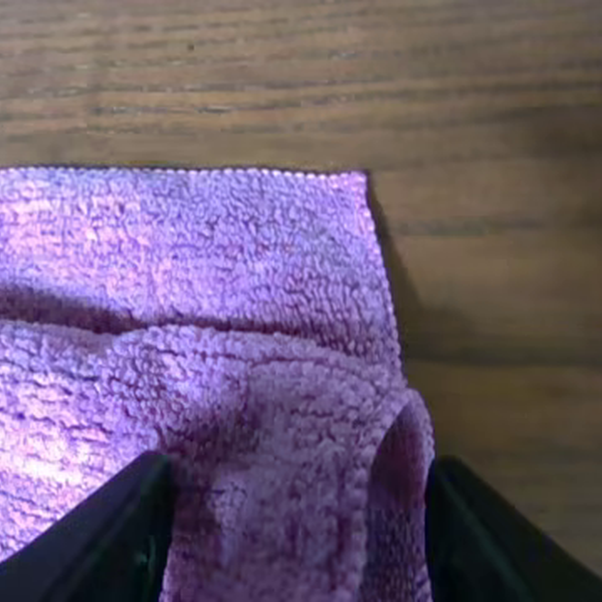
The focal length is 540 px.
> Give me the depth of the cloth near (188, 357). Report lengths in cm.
Approximately 9.9 centimetres.
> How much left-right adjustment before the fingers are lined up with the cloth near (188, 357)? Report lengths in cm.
Estimate: 2.0 centimetres left.
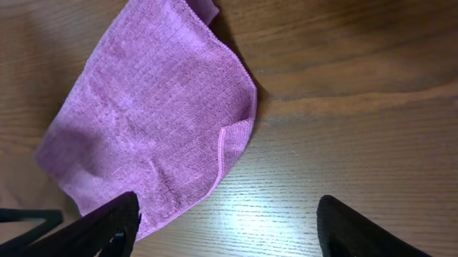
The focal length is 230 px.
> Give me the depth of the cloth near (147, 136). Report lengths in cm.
Approximately 27.0 centimetres.
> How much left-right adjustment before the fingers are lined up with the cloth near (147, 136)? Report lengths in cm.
Estimate: 9.4 centimetres left.
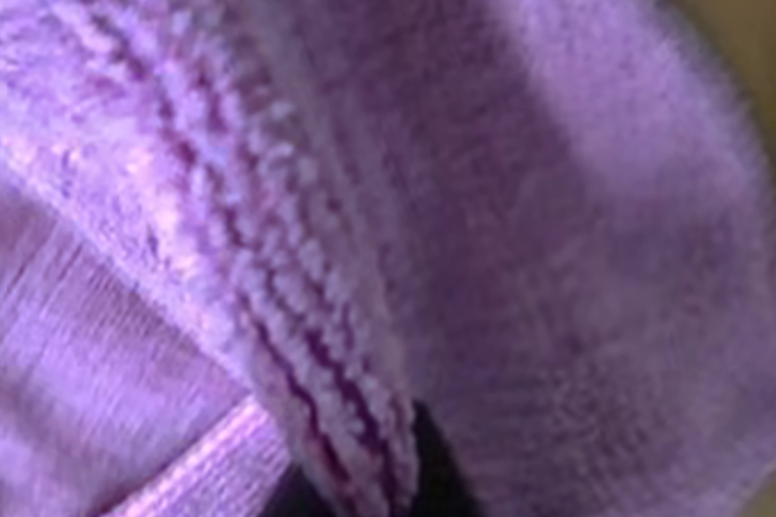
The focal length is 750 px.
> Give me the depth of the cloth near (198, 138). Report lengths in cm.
Approximately 9.8 centimetres.
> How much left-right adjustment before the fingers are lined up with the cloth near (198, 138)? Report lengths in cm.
Estimate: 2.2 centimetres left.
